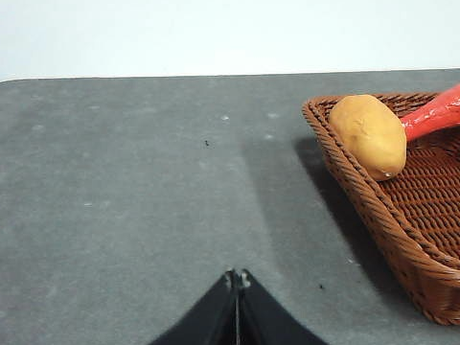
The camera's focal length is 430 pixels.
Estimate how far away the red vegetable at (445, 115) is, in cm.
44.3
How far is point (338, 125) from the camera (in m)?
0.40
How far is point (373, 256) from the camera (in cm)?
33.6
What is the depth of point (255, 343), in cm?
9.2
